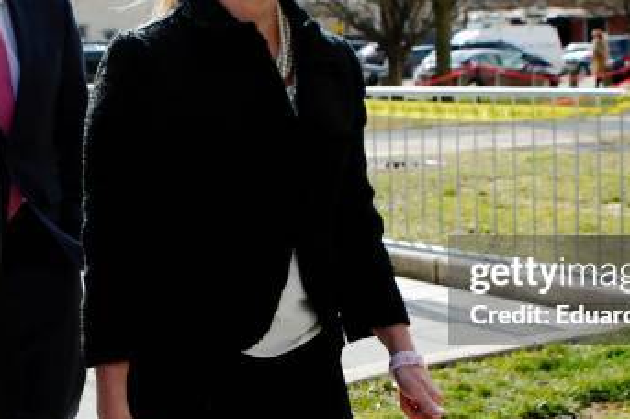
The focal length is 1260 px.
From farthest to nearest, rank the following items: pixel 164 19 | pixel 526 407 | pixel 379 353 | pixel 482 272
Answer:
1. pixel 482 272
2. pixel 379 353
3. pixel 526 407
4. pixel 164 19

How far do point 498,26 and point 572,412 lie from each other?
41316 mm

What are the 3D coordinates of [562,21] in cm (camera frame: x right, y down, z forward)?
(1422, -1079, 7190)

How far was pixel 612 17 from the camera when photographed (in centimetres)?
6053

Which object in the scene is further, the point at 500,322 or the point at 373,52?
the point at 373,52

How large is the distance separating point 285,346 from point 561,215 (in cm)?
836

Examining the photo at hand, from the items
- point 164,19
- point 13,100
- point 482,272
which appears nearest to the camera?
point 164,19

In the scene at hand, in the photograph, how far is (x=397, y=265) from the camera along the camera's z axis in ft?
28.7

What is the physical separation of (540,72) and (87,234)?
1531 inches

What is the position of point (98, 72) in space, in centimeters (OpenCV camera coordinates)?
(-41, -26, 238)

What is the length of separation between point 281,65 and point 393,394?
10.4 feet

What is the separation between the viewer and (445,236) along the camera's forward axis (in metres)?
9.19

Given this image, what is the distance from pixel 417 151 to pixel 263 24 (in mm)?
7326

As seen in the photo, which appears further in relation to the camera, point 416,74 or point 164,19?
point 416,74

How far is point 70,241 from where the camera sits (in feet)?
11.9

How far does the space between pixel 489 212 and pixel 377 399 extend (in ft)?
15.9

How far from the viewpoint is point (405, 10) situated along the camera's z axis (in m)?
29.0

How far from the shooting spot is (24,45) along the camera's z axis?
3739 millimetres

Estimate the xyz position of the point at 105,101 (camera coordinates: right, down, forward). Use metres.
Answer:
(-0.38, -0.20, 2.33)

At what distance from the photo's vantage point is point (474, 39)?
49.0 meters

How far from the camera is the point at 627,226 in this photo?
1010 cm

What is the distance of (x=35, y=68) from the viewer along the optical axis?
12.1 ft

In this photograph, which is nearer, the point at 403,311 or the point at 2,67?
the point at 403,311
